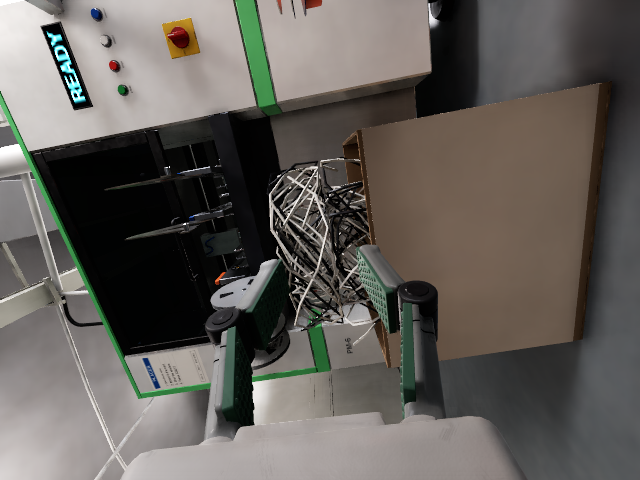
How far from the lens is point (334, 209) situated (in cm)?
58.0

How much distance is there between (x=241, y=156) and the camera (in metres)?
0.790

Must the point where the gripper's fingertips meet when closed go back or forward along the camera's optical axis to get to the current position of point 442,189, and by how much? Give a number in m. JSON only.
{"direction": "forward", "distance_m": 0.316}

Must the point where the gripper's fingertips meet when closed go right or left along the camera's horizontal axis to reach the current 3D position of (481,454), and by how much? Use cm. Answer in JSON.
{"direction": "right", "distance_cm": 2.7}

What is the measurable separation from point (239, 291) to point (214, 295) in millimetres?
71

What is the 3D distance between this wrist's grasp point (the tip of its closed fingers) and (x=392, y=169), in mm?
363

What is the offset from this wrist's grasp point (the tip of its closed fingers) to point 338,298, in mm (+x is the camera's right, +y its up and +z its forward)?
(41, -110, 438)

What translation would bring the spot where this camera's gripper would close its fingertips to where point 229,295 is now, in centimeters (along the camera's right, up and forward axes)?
(-24.3, -12.6, 54.4)

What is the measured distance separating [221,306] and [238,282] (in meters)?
0.136

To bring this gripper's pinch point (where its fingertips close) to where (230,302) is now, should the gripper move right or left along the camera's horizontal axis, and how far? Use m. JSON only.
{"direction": "left", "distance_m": 0.226}

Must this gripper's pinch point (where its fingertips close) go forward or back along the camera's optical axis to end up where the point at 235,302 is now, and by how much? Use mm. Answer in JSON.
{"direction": "forward", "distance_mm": 498}

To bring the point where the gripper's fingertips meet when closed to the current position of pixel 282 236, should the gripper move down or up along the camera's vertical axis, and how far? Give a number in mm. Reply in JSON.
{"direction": "up", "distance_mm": 30}

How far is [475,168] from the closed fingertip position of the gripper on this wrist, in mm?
437

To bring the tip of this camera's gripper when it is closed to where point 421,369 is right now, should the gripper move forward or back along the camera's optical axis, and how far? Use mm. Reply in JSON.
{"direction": "back", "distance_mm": 79}

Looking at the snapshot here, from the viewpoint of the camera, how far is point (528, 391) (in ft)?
2.532

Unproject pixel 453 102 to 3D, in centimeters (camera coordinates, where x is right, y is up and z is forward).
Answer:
(46.2, 47.6, 90.6)

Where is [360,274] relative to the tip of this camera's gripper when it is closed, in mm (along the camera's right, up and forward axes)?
(24, 2, 3)

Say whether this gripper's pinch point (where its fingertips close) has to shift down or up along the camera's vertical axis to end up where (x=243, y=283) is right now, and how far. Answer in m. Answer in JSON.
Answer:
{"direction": "down", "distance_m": 0.104}

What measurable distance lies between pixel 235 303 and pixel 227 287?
12.4 centimetres

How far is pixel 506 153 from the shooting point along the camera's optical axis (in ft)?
1.496
